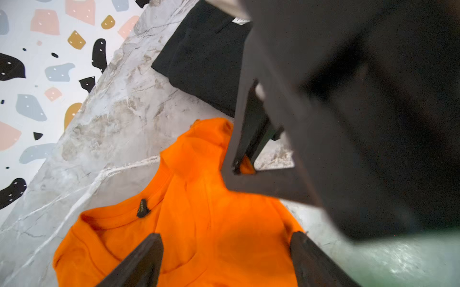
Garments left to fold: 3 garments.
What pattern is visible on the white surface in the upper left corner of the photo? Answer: Irregular multicoloured, terrazzo-like patches
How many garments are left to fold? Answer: 3 garments
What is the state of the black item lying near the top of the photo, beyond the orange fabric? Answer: It appears to be folded and lying flat.
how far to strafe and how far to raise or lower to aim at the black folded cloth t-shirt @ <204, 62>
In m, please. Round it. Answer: 0.03 m to the left / 0.09 m up
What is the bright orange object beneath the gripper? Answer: A piece of orange fabric
